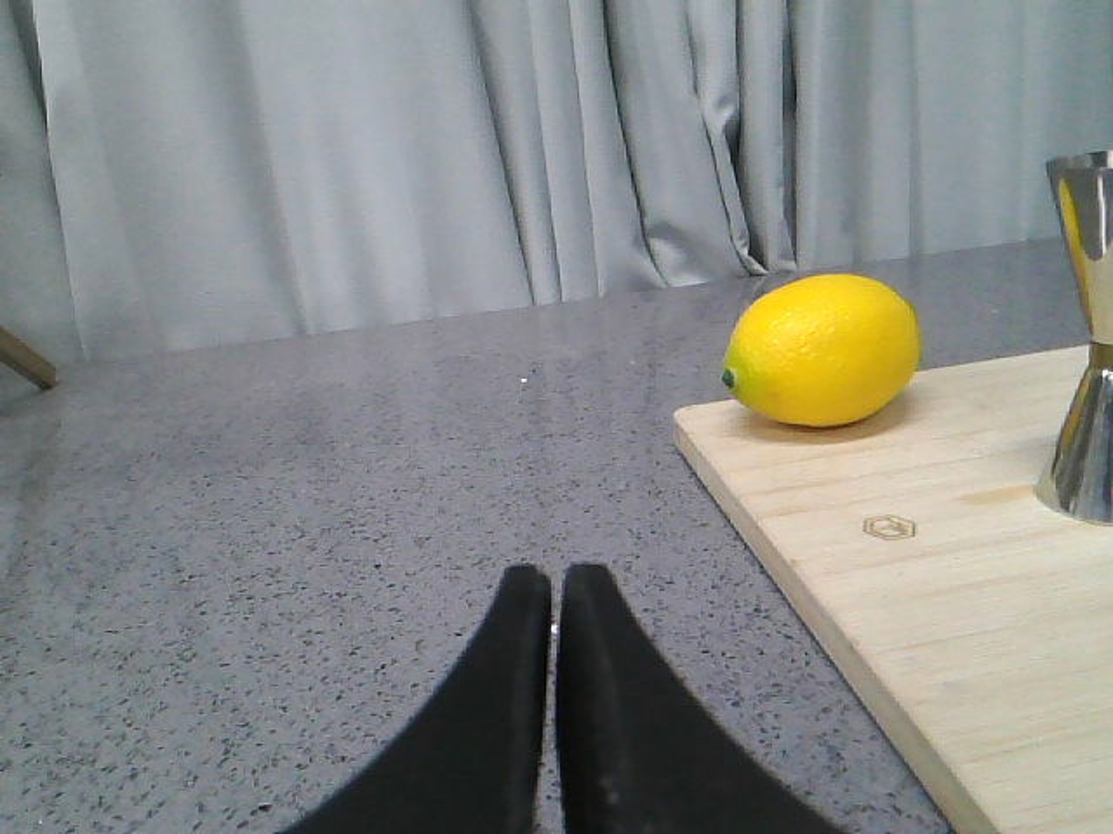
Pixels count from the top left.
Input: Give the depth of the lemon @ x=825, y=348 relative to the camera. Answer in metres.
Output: 0.346 m or so.
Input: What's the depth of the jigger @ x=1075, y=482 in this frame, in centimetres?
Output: The camera is 28.7 cm from the jigger @ x=1075, y=482.
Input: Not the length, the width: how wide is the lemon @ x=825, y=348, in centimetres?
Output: roughly 8.1 cm
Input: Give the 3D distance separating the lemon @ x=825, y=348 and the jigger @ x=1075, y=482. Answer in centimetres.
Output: I get 9.9 cm.
